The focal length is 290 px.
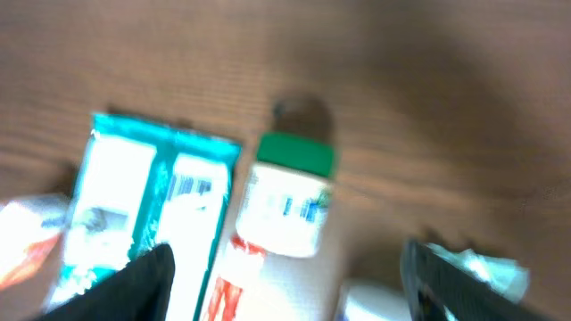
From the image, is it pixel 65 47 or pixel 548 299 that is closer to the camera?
pixel 548 299

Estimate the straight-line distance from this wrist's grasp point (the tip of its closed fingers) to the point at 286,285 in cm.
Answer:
21.1

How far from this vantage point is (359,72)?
0.296 meters

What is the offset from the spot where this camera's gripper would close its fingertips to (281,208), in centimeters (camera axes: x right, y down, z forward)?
(-0.1, 0.2, 12.5)

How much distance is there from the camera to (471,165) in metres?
0.284

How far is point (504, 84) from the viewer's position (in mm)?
287

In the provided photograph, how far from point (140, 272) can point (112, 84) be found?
29.5 centimetres

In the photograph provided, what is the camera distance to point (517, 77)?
28.7 cm

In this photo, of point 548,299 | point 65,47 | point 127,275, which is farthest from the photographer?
point 65,47

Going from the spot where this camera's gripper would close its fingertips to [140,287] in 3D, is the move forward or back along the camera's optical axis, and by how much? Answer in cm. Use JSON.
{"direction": "back", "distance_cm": 1.8}

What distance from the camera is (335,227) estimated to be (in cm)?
28.7

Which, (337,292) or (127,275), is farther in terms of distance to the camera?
(337,292)

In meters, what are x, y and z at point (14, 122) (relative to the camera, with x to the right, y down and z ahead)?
(-0.291, -0.040, 0.312)

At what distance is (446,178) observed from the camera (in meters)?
0.284

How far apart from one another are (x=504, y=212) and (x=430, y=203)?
7.1cm

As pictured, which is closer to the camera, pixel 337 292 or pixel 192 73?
pixel 337 292

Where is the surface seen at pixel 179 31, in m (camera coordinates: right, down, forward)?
(-0.111, -0.137, 0.309)

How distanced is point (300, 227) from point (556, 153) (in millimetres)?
267

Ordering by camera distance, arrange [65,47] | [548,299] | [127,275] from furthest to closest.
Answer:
[65,47]
[548,299]
[127,275]

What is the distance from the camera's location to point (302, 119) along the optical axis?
296 mm

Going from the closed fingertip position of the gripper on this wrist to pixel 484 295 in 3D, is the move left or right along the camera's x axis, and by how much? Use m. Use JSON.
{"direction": "right", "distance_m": 0.043}

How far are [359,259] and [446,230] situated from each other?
0.294 ft

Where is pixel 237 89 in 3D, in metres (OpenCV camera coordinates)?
(-0.047, -0.072, 0.301)

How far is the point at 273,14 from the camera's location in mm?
305

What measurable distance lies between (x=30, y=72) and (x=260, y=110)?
258 millimetres

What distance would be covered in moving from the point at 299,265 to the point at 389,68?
0.219 meters

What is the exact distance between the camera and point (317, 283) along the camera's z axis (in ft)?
0.932
